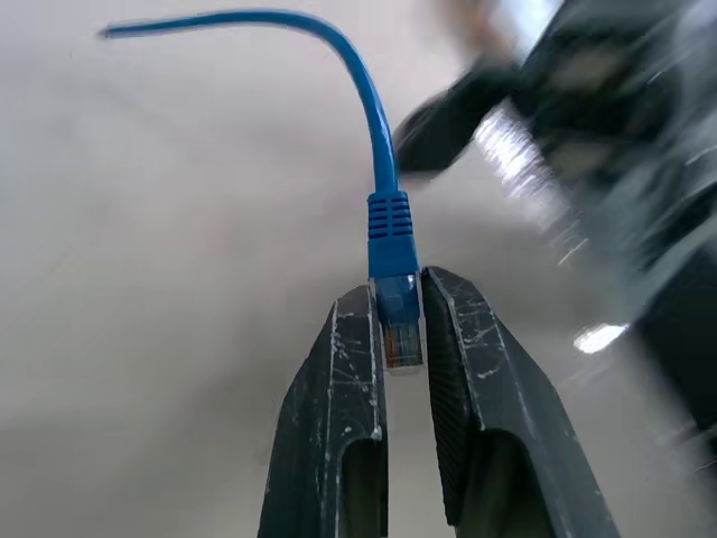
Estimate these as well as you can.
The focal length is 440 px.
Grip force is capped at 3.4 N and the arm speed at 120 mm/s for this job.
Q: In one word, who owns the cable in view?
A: Unknown
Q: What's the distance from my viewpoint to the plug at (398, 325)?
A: 8.8 centimetres
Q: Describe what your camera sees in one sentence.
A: A blue cable with a clear plastic connector sits between two scratched dark gripper fingers above a pale surface, with blurry dark and shiny objects on the right.
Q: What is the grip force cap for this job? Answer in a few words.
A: 3.4 N
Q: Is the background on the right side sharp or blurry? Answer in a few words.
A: It's blurry.
